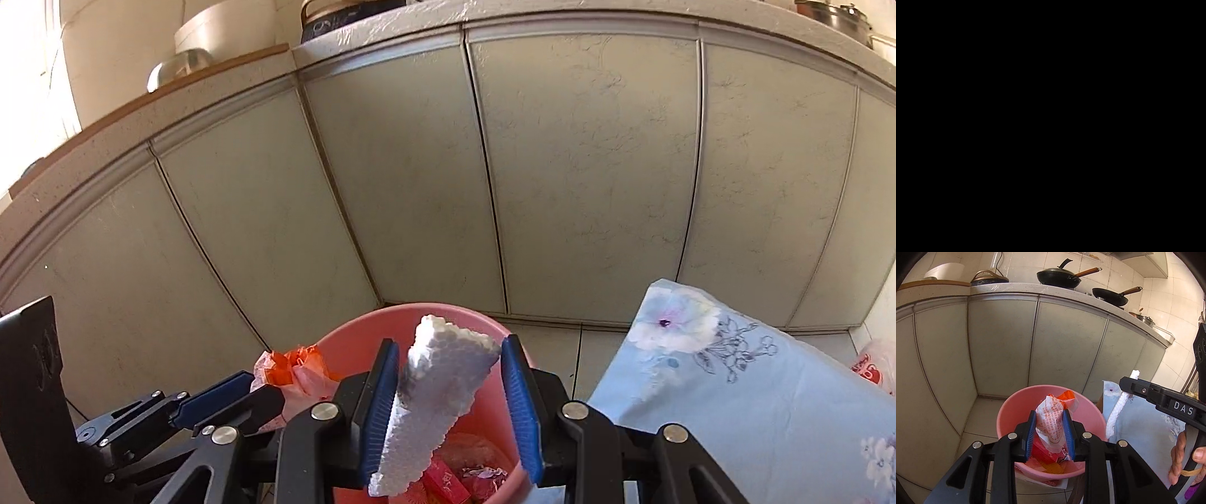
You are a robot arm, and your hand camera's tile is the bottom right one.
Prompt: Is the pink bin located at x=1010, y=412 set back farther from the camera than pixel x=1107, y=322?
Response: No

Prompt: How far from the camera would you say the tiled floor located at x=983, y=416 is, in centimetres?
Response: It's roughly 67 cm from the lens.

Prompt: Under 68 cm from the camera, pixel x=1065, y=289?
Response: Yes

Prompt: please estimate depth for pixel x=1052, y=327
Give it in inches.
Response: Close to 22 in.

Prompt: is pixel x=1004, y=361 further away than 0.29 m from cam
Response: Yes

